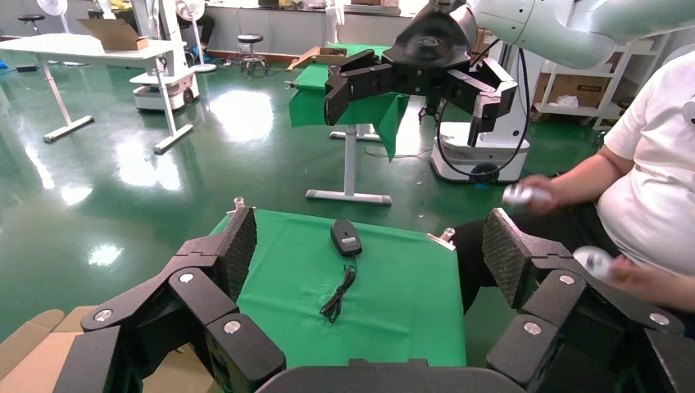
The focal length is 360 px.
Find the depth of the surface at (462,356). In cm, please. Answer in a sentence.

Along the camera's viewing axis, the surface at (462,356) is 66.1 centimeters out.

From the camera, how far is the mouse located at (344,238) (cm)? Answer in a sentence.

Looking through the camera, the mouse located at (344,238) is about 86.4 centimeters away.

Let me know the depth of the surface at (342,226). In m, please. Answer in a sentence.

Seen from the camera, the surface at (342,226) lies at a depth of 0.905 meters.

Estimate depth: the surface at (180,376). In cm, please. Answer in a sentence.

Seen from the camera, the surface at (180,376) lies at a depth of 59.5 centimeters.

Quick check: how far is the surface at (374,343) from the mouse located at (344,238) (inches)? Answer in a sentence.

The segment joining the surface at (374,343) and the mouse located at (344,238) has a length of 10.5 inches.

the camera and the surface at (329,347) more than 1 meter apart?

nope

